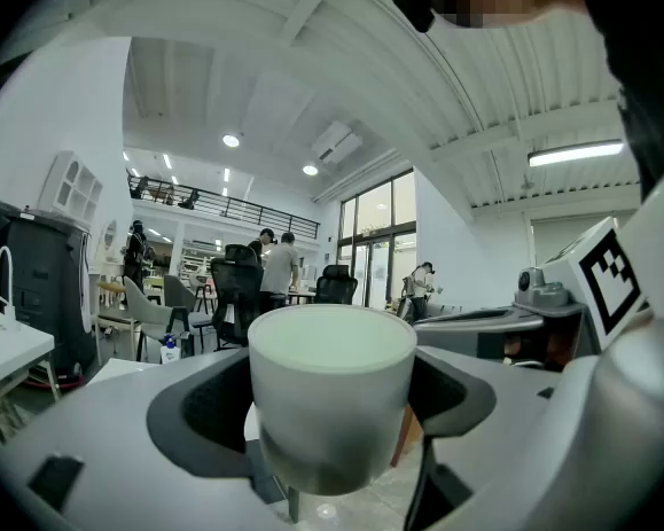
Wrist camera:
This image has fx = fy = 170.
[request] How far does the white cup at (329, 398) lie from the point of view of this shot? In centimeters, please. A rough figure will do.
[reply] 7 cm
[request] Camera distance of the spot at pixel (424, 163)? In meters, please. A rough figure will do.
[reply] 1.70 m
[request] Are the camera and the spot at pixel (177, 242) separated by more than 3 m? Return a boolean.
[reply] true
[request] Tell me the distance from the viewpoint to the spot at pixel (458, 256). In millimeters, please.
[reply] 2991 mm
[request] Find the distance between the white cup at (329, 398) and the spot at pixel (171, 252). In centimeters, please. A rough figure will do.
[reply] 680 cm
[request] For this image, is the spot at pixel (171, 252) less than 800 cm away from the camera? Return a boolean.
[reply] true
